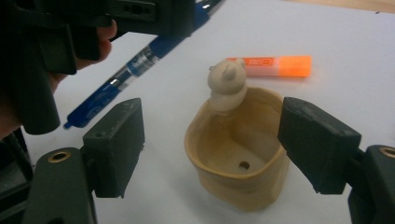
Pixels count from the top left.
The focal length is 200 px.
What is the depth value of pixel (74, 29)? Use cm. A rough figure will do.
13 cm or so.
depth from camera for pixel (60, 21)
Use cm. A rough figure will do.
Close to 9 cm.
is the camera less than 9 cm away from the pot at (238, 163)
Nope
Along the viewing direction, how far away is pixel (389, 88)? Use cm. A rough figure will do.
About 21 cm.
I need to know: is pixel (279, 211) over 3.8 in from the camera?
Yep
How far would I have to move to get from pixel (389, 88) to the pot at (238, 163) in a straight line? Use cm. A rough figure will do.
About 18 cm.
